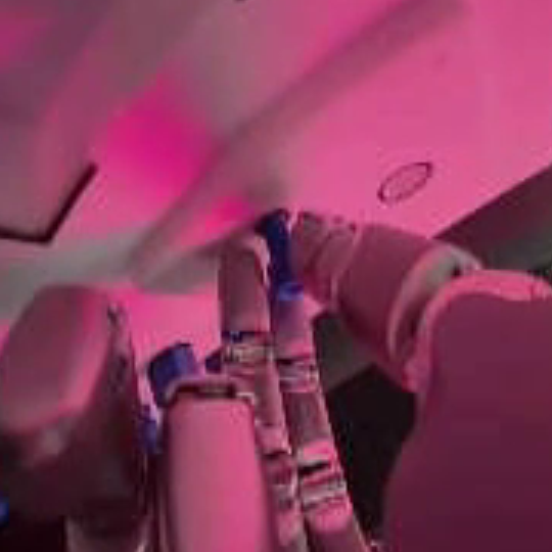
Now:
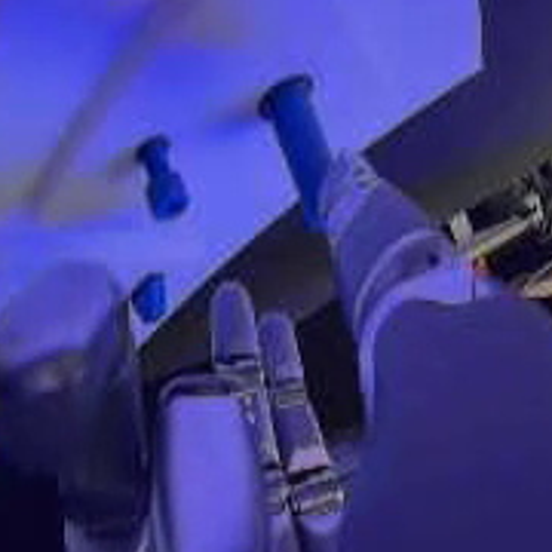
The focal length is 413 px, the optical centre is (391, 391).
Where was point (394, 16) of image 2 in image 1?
[510, 109]
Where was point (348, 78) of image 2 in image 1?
[455, 164]
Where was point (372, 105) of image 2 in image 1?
[466, 189]
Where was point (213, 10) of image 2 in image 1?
[364, 89]
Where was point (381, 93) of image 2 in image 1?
[477, 178]
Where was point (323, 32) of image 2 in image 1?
[449, 120]
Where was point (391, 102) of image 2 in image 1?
[482, 186]
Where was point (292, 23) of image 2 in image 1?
[427, 109]
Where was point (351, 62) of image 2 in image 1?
[462, 150]
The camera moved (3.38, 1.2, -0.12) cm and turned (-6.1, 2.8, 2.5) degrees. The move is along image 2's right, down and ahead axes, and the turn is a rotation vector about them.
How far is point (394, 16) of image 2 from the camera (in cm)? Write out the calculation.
In image 1: (510, 109)
Lens distortion: too large to triangulate
Estimated depth ≈ 13.4 cm
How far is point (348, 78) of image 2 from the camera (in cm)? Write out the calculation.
In image 1: (455, 164)
Lens distortion: too large to triangulate
Estimated depth ≈ 15.5 cm
